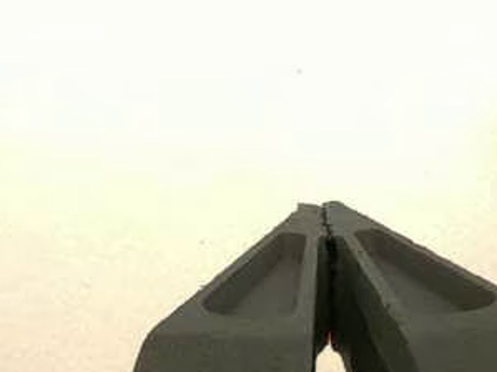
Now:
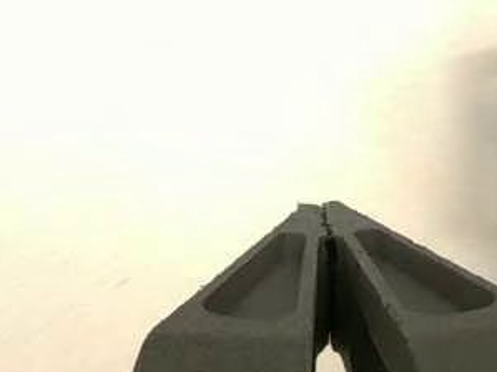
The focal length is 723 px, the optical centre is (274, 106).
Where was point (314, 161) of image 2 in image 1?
[440, 191]
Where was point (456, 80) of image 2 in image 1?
out of view
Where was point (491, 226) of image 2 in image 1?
out of view
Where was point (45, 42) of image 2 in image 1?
[203, 52]
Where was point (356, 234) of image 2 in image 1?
on the gripper
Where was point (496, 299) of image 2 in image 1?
on the gripper
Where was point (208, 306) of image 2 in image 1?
on the gripper
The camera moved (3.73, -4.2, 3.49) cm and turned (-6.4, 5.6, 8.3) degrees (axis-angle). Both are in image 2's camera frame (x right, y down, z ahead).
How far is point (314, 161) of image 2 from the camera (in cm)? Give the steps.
Match in image 1: (440, 191)
Lens distortion: small
With the camera's turn undone = (440, 191) rotated by (6.4, -5.6, -8.3) degrees = (371, 90)
Disparity in y = 90 - 161 = -71 px
Pixels from centre = 90 - 106 = -16 px
Depth = (focal length * move down - pixels from centre * move ahead) / disparity = (723 * (-4.2) - (-16) * 3.49) / (-71) = (-3036.6 - (-55.84)) / (-71) = -2980.76 / (-71) = 42.0 cm
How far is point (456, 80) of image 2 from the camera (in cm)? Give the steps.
Match in image 1: out of view, so can't triangulate
Depth by eye ~ 44.5 cm
